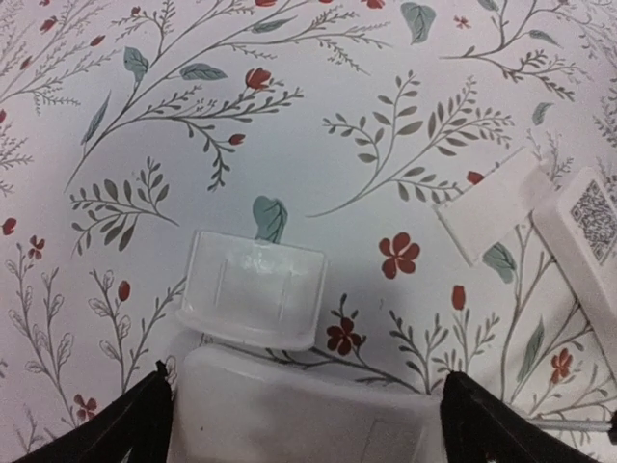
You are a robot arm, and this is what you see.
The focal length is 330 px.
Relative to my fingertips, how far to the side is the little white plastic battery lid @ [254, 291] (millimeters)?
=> Should be 19 mm to the left.
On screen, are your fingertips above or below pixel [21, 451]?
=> The fingertips appear above pixel [21, 451] in the photo.
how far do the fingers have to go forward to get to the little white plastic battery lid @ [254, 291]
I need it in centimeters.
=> 3.1 cm along the approach axis.
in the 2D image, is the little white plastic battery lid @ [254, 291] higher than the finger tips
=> Yes.
